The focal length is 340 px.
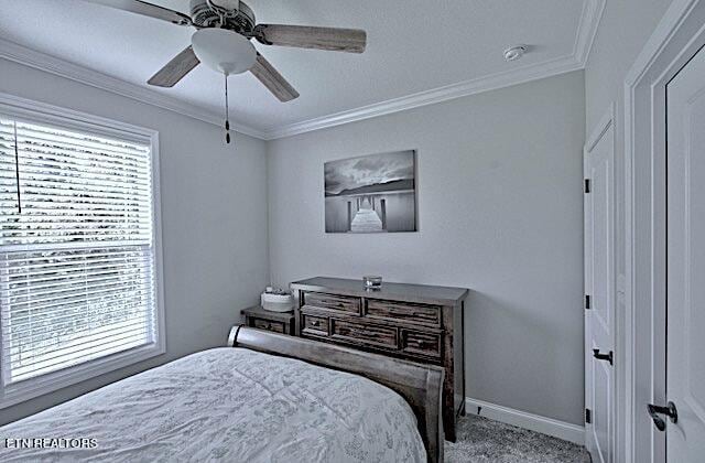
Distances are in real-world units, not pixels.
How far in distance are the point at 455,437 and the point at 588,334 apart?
1132 mm

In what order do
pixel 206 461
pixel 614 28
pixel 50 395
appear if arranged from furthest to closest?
pixel 50 395 → pixel 614 28 → pixel 206 461

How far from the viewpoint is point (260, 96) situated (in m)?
2.90

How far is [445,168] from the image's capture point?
2.88m

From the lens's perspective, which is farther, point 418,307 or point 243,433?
point 418,307

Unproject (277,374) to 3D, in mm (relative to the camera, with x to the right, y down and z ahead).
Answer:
(-408, 772, 1861)

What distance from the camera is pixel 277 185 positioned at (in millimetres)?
3920

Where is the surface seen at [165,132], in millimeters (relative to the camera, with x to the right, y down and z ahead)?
(-1603, -847, 2953)

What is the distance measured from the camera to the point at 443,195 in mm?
2898

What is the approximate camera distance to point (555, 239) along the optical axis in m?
2.45

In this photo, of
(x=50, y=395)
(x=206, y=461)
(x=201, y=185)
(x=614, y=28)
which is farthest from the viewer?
(x=201, y=185)

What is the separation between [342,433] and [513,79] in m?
2.57

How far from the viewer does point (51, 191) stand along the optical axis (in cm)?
226

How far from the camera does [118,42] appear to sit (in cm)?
204

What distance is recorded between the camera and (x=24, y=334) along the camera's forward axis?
7.06 feet

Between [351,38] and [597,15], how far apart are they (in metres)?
1.30

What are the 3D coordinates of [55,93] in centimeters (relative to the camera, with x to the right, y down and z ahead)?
(-197, -92, 228)

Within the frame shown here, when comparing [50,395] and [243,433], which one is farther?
[50,395]

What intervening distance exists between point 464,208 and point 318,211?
1.50 meters

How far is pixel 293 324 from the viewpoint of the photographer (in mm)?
3275

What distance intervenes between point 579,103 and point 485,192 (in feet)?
2.77

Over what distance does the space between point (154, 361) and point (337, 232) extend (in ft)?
6.35

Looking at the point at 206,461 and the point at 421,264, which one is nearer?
the point at 206,461
